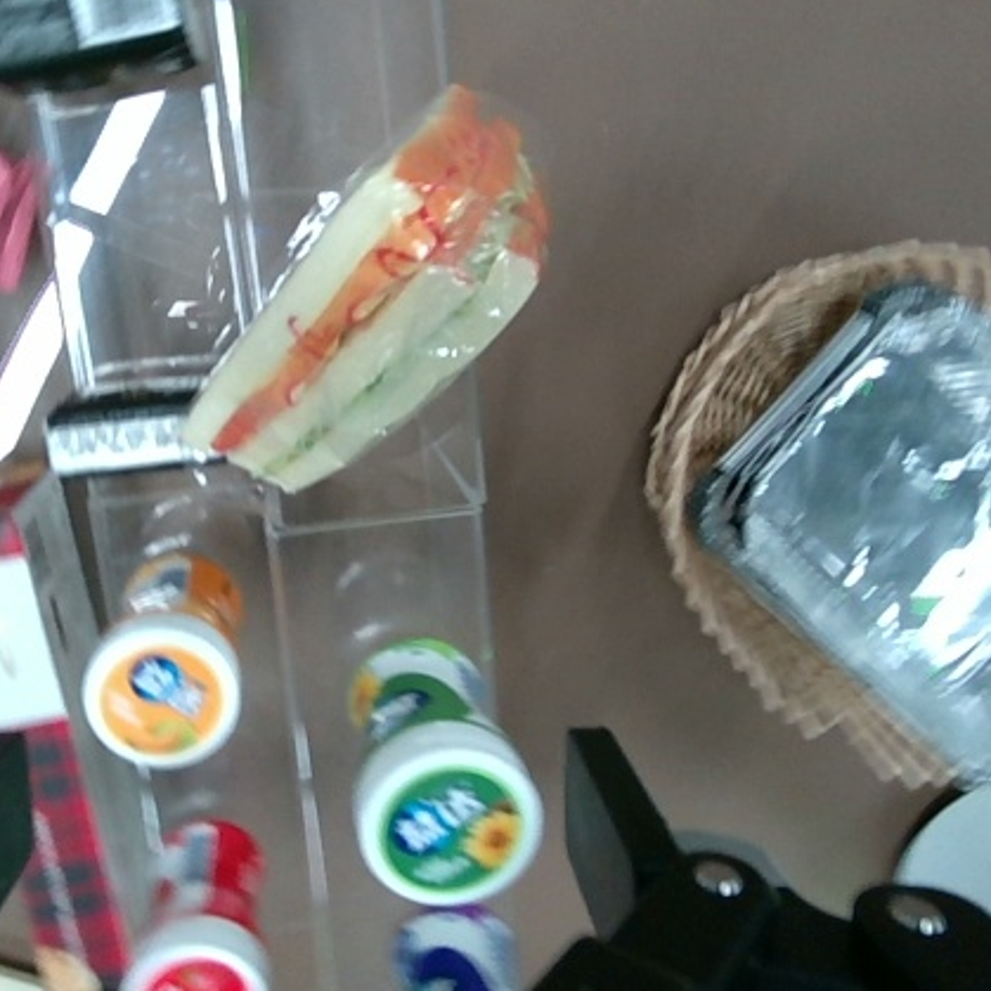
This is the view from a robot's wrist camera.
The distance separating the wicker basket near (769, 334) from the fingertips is 37.4cm.
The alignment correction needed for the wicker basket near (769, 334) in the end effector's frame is 20.9cm right and 6.0cm up.
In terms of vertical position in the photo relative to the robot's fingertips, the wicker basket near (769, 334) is further up.
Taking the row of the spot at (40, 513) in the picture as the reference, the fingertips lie below it.
